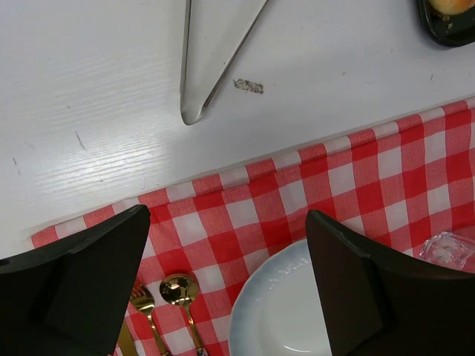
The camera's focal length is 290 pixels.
Operator: Suppose two grippers wait at opposite side edges of the image. Which one, right or left, has the longer reach to the black tray at (456, 31)?
Robot: Left.
Operator: Which side edge of the image, right or left, would the red checked cloth at (395, 179) reach first if pushed sideways along the shortest route out?
Robot: Right.
